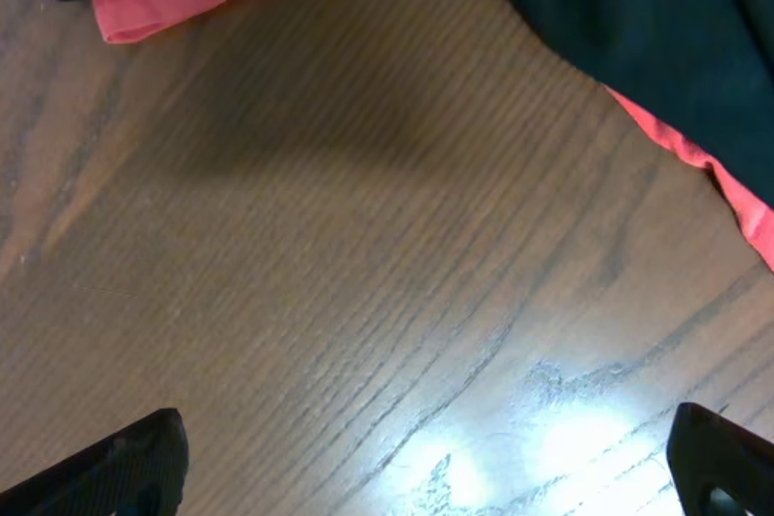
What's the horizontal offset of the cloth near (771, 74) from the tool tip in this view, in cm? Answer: right: 12.9 centimetres
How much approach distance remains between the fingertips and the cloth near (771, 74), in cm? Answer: 12.3 centimetres
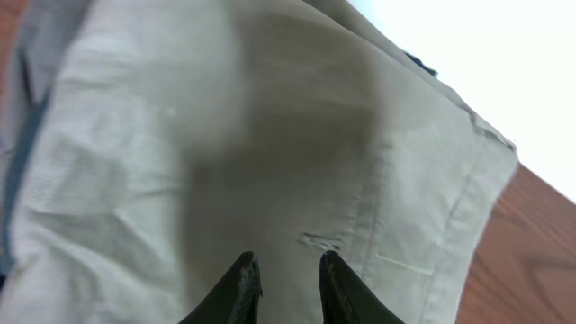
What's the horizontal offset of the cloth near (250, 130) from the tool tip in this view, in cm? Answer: left: 2.9 centimetres
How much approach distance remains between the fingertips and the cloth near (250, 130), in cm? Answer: 13.7 centimetres
